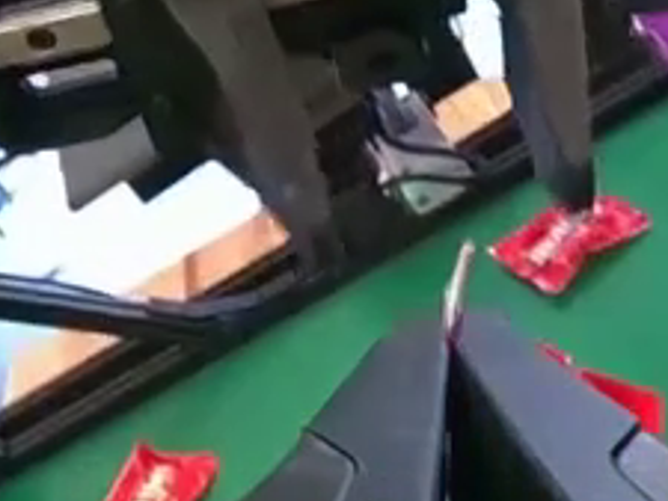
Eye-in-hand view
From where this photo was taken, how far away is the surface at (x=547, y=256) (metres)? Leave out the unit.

0.600

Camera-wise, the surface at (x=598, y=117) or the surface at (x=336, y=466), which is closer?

surface at (x=336, y=466)

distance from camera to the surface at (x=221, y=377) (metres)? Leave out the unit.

0.703

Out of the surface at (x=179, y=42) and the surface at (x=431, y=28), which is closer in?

surface at (x=179, y=42)

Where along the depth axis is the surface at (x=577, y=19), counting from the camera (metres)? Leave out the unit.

0.165

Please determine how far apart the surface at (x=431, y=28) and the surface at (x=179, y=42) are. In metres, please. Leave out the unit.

0.063

